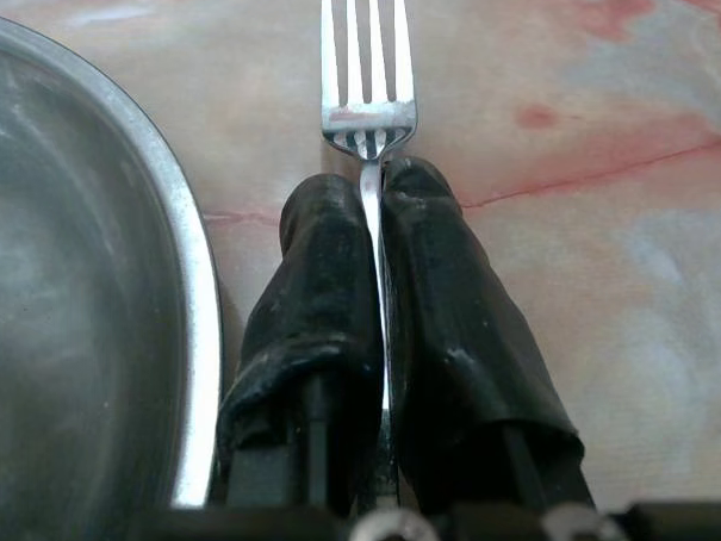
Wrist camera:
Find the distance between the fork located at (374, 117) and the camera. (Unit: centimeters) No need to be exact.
12 centimeters or so.

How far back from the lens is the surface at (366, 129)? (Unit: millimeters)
Roughly 122 millimeters.

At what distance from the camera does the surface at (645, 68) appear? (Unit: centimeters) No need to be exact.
It's 15 centimeters away.

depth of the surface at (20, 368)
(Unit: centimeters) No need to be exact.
I'd estimate 9 centimeters.

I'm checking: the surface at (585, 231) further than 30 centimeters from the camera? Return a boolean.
False

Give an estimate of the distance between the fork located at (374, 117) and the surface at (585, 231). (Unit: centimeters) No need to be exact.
Best guess: 6 centimeters.

